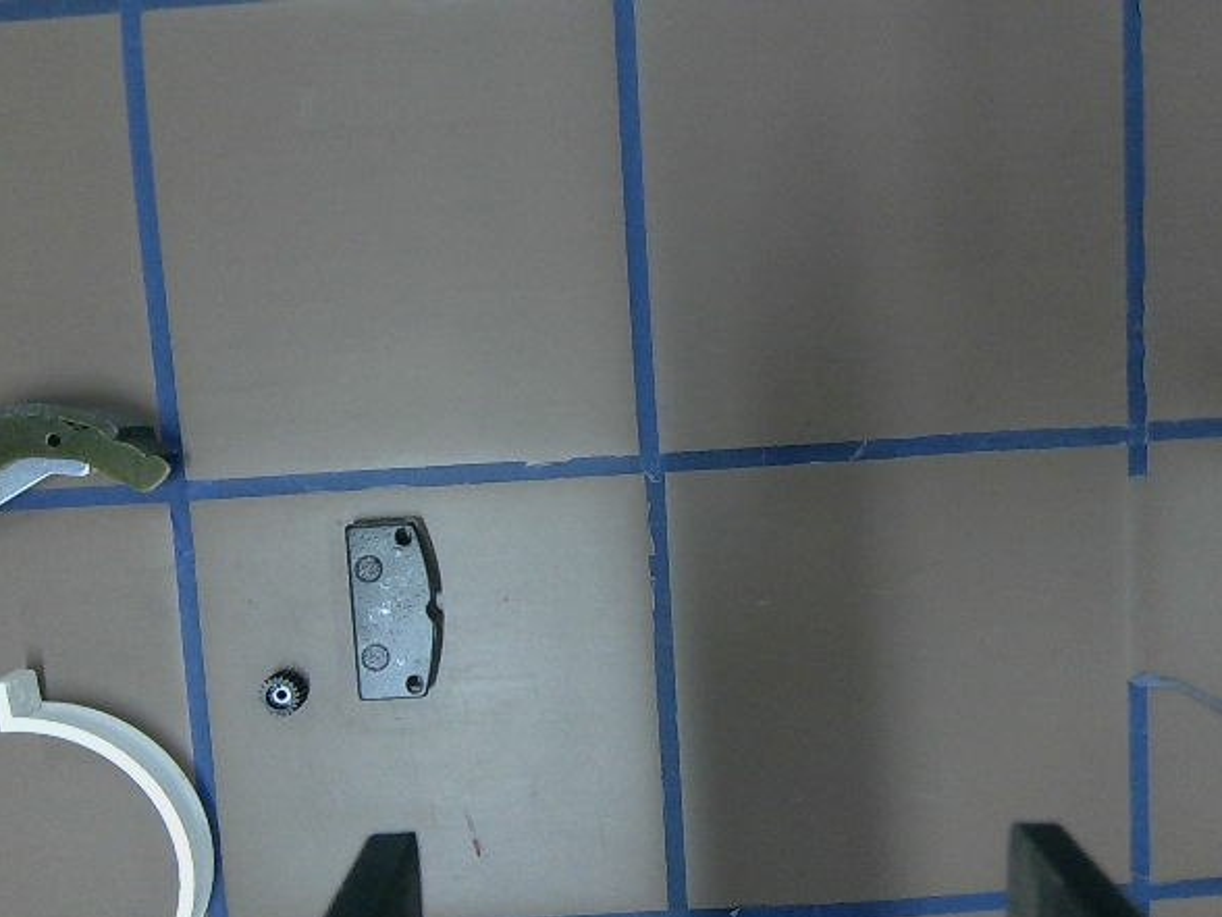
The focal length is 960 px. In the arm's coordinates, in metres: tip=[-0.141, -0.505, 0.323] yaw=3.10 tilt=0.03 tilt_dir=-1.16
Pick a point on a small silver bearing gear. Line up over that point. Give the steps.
Small silver bearing gear: at (283, 687)
Where the gripper would land: (666, 563)
Offset right in the image: about -0.195 m
Offset up in the image: about -0.059 m
Image right, in the arm's axes = (cos(yaw), sin(yaw)) = (cos(3.10), sin(3.10)) = (-0.999, 0.042)
Image up, in the arm's axes = (-sin(yaw), cos(yaw)) = (-0.042, -0.999)
Move = offset right * image right + offset up * image up = -0.195 * (-0.999, 0.042) + (-0.059) * (-0.042, -0.999) = (0.197, 0.051) m
Target = tip + move = (-0.141, -0.505) + (0.197, 0.051) = (0.056, -0.454) m
Distance to move = sqrt(0.197^2 + 0.051^2) = 0.203 m
Lined up before the move (within 0.02 m)? 0.203 >= 0.02, so no
